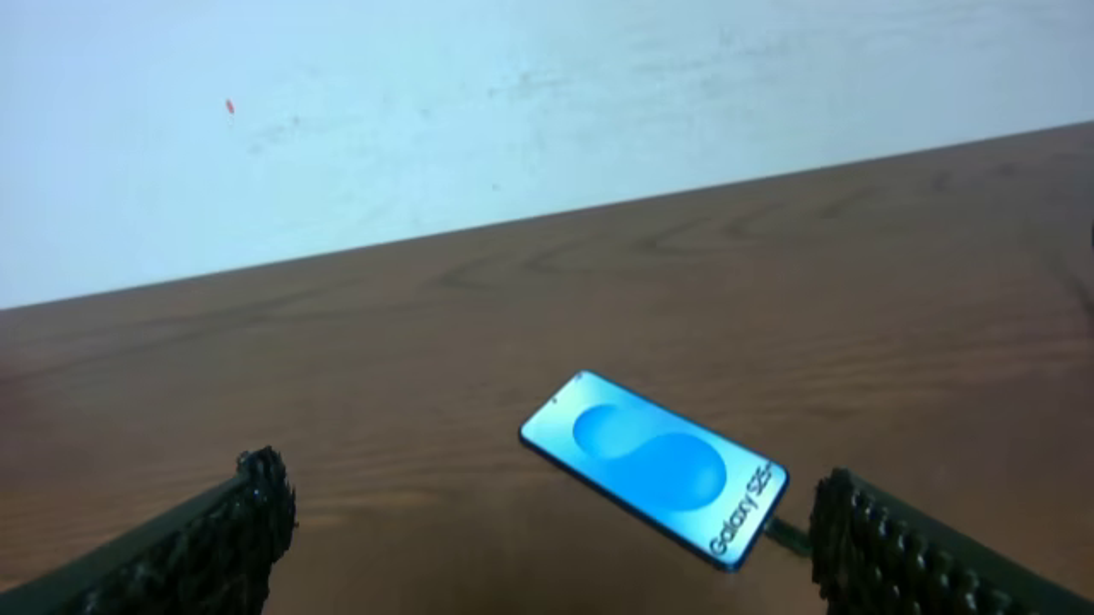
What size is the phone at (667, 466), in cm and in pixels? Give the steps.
Actual size ~ 15.3 cm
Opposite edges: (552, 396), (763, 525)
Size in the image = sqrt((763 - 552)**2 + (525 - 396)**2) = 247 px
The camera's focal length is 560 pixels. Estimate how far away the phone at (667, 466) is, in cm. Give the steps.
Depth = focal length * actual size / size in the image = 560 * 15.3 / 247 = 34.7 cm
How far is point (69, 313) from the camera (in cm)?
56.2
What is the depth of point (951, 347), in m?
0.396
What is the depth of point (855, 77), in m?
0.602
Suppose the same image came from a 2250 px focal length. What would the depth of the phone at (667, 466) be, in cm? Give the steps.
Depth = focal length * actual size / size in the image = 2250 * 15.3 / 247 = 139.4 cm
